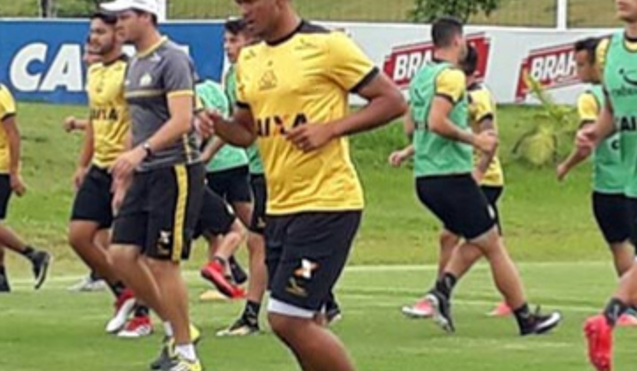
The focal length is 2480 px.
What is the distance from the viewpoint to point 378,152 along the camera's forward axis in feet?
113

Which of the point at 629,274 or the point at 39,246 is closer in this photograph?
the point at 629,274

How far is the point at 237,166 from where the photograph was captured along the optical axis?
19088 mm

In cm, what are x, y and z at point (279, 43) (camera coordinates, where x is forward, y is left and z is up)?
(1040, 16, 60)

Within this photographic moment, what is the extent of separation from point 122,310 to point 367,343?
1.93 m

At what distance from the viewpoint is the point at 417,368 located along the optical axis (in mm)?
14347

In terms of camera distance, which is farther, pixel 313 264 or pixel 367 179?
pixel 367 179

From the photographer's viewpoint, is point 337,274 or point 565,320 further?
point 565,320

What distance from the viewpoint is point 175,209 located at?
14307mm

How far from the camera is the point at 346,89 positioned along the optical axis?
1034cm

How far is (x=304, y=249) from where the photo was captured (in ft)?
33.4

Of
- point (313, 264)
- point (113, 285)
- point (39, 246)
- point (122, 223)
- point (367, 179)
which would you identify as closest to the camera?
point (313, 264)

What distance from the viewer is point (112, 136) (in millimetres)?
16019

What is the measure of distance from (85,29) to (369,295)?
44.2 ft

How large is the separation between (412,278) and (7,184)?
418 cm

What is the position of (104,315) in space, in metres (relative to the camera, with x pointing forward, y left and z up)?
(18.48, 1.59, -0.97)

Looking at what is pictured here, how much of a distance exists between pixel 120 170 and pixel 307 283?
3.27m

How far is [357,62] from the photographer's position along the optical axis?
33.7 feet

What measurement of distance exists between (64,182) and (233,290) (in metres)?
12.2

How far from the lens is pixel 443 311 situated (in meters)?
16.9

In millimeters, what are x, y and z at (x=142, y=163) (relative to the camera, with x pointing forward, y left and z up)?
(13913, 991, 124)

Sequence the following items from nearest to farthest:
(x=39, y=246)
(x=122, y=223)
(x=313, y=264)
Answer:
(x=313, y=264), (x=122, y=223), (x=39, y=246)

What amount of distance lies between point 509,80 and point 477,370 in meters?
22.0
